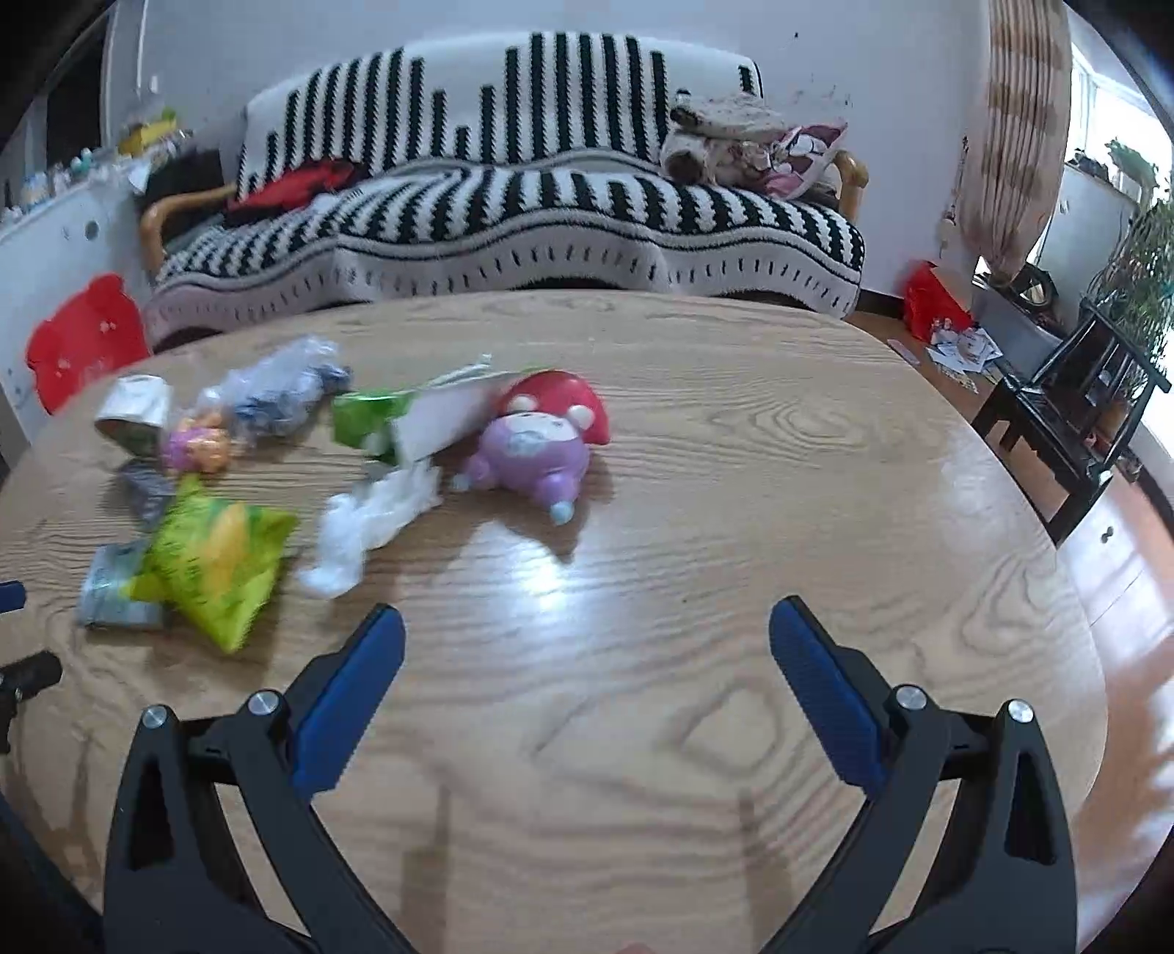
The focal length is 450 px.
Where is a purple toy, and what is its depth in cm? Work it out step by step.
Location: (536, 455)
Edges: (479, 443), (581, 479)
Apparent span = sqrt((581 - 479)^2 + (479 - 443)^2) = 108 px
Actual span ≈ 5.1 cm
Depth = focal length * actual span / apparent span = 450 * 5.1 / 108 = 21.2 cm
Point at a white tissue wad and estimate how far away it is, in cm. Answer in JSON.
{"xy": [360, 521], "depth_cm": 16.3}
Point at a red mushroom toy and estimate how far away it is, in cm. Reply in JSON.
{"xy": [552, 392], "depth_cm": 22.3}
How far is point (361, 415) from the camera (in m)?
0.180
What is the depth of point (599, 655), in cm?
16.9
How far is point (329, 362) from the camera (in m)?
0.267
